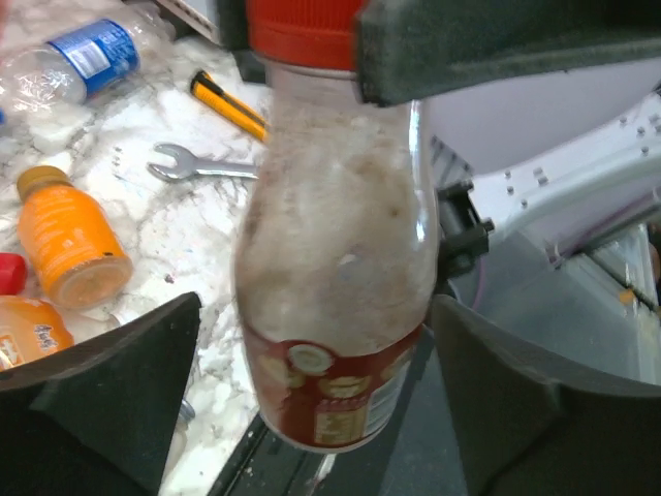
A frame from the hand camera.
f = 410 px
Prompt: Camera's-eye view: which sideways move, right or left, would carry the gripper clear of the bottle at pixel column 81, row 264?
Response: right

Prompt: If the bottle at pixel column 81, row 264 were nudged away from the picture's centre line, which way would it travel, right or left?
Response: left

